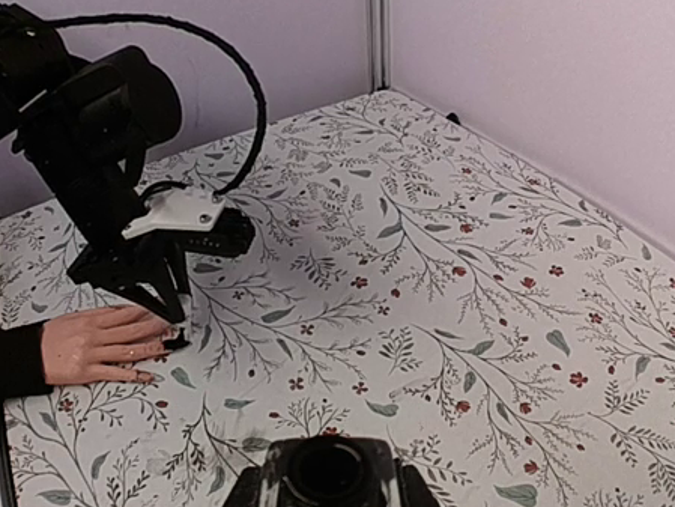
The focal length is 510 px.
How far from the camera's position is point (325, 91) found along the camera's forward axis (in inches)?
35.56

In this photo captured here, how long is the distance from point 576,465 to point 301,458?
1.186ft

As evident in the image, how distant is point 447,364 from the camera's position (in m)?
0.44

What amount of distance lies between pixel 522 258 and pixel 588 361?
5.87 inches

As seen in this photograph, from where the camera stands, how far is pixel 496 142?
74.2cm

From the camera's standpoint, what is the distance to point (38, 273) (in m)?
0.55

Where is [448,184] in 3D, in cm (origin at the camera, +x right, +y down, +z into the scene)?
(14.5, -8.9, 65.1)

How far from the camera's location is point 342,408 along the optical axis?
40.9cm

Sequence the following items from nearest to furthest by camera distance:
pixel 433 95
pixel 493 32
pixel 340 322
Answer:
pixel 340 322
pixel 493 32
pixel 433 95

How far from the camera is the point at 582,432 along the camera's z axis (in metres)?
0.37

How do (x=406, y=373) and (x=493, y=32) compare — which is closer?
(x=406, y=373)

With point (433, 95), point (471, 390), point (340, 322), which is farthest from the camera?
point (433, 95)

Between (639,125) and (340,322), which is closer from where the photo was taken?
(340,322)

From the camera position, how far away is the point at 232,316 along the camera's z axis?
49.3 cm

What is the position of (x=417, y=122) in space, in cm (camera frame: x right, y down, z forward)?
(12.7, -20.7, 79.1)

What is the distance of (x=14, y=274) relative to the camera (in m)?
0.55

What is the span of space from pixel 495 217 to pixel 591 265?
0.13 metres

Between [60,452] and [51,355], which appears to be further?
[51,355]

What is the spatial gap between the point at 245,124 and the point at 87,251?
52.1 cm

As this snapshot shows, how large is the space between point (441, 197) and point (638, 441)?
0.38 meters

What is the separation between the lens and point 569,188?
632 millimetres

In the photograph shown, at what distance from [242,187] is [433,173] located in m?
0.26

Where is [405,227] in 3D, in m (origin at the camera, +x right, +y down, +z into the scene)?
(0.078, -0.029, 0.588)
